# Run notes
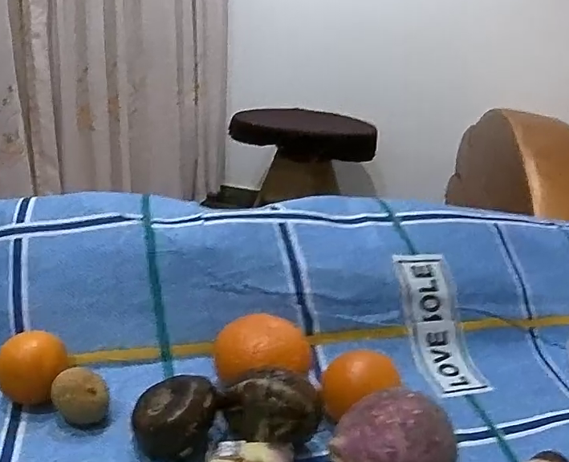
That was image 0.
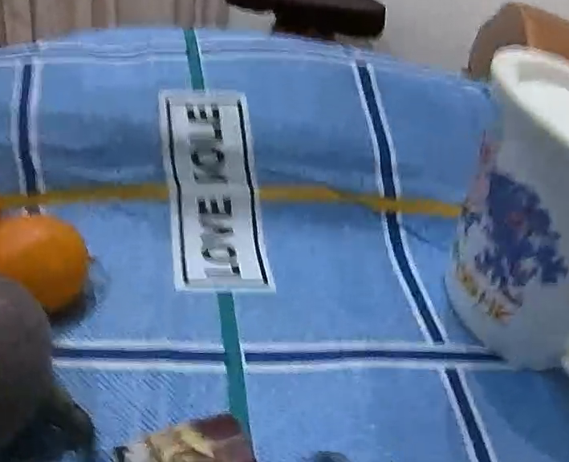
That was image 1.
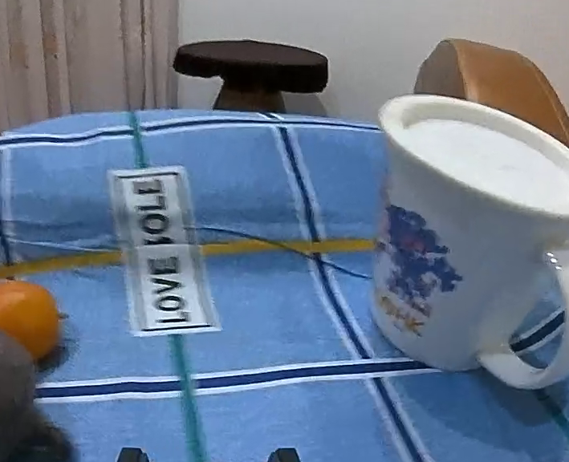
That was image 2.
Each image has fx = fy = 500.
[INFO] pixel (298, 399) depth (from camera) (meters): 0.18
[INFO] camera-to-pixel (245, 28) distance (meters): 2.25
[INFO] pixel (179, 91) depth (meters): 2.42
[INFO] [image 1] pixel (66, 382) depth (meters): 0.13
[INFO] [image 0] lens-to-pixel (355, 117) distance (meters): 2.39
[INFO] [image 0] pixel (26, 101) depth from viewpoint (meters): 1.24
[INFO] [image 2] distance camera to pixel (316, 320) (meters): 0.23
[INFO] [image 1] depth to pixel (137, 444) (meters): 0.10
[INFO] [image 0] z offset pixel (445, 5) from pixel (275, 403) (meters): 1.93
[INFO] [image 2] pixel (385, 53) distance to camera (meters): 2.20
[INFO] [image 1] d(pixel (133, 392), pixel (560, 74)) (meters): 0.20
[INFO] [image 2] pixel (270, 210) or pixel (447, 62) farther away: pixel (447, 62)
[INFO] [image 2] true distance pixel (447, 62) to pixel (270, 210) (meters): 1.19
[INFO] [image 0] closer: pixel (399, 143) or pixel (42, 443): pixel (42, 443)
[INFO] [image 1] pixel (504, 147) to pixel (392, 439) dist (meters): 0.10
